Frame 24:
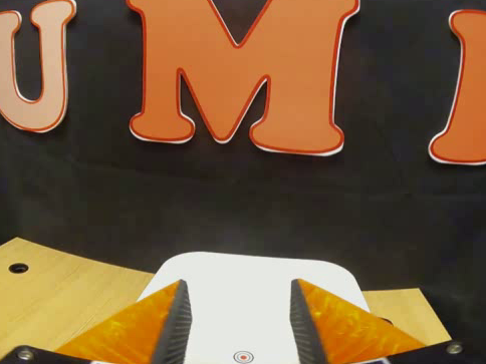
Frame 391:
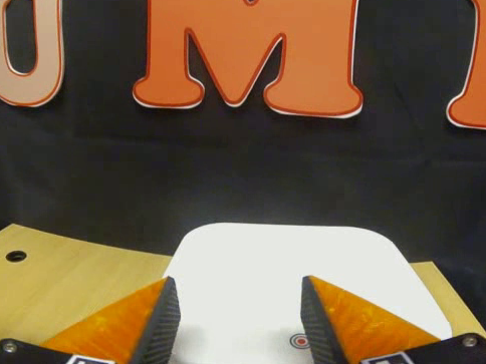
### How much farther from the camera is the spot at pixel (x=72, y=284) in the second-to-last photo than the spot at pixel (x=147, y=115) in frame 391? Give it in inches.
4.6 inches

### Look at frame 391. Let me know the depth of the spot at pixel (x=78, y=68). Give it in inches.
18.0 inches

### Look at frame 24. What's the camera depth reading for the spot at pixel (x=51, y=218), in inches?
25.1 inches

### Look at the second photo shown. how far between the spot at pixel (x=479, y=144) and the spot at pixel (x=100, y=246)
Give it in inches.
30.6 inches

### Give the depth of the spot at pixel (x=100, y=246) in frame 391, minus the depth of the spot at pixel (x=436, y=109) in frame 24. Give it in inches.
8.5 inches

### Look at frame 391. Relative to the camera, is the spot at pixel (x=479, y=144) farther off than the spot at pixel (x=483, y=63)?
yes

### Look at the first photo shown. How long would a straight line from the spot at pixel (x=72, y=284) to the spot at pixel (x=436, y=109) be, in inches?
31.4 inches

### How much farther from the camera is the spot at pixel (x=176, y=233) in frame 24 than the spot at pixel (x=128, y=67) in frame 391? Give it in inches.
5.7 inches

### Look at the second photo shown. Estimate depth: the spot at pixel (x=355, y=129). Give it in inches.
17.8 inches

